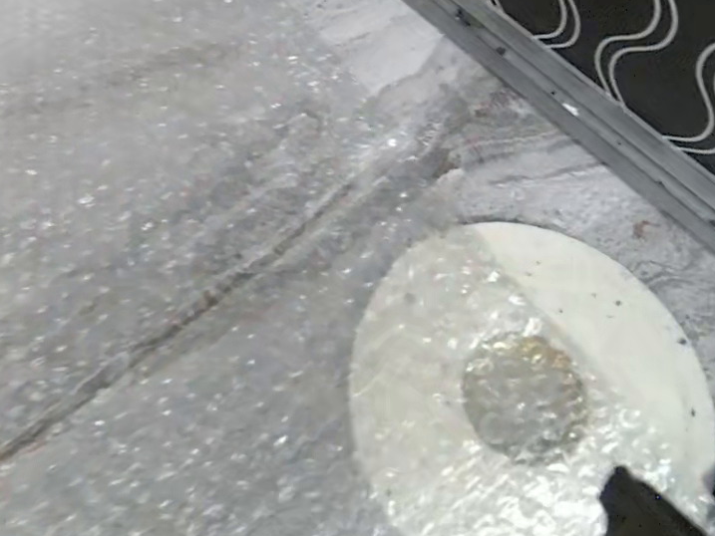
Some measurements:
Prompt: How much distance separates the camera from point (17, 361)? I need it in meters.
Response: 0.274 meters.

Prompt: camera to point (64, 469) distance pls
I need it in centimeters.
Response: 26.1 centimeters.

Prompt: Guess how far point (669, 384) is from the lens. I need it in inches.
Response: 10.2 inches.

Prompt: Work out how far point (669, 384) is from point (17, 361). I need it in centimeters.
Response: 25.1 centimeters.

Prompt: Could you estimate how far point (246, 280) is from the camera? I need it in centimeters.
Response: 27.9 centimeters.

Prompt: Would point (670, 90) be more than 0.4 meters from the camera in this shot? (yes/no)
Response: No.

